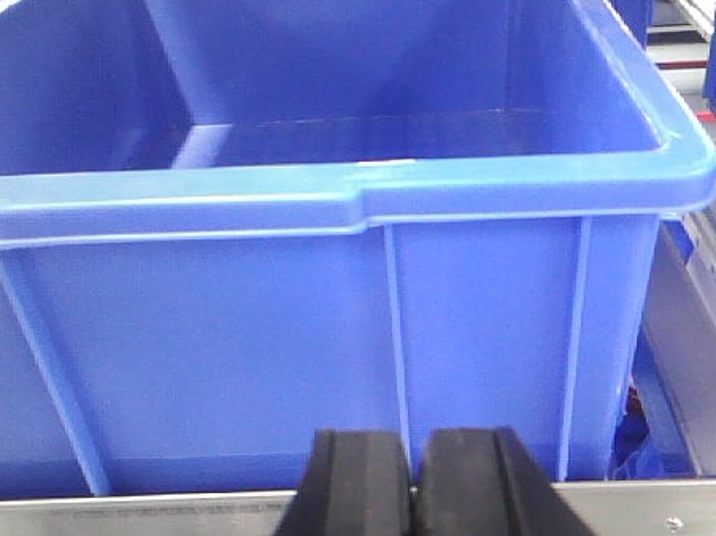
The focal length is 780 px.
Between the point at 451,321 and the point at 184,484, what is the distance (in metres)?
0.148

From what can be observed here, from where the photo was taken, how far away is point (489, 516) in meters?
0.090

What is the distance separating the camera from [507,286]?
11.01 inches

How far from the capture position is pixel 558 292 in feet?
0.920

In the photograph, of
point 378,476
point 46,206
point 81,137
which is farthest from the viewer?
point 81,137

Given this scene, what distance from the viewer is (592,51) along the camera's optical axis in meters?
0.351

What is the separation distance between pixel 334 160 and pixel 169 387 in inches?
13.97

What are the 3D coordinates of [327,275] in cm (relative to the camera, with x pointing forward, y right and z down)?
(28.1, -1.1, 0.3)

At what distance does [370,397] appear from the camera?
0.317 metres

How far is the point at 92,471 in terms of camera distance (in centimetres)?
34.4

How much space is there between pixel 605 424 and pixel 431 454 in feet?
0.784

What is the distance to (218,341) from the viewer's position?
30.4cm

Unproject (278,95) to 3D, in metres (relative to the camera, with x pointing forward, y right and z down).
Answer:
(0.700, -0.069, -0.152)

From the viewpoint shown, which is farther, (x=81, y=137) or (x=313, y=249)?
(x=81, y=137)

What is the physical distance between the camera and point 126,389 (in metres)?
0.322

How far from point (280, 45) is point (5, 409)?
1.414ft

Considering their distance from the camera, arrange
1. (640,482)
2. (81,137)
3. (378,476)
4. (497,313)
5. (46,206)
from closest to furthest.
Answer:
(378,476) < (46,206) < (497,313) < (640,482) < (81,137)

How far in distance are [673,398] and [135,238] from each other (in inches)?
9.89

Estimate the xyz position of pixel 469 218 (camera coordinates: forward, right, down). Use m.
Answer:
(0.253, 0.036, -0.016)

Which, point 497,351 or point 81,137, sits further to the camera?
point 81,137

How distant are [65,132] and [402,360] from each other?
338mm

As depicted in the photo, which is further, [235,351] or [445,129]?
[445,129]

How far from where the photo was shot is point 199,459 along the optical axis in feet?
1.126
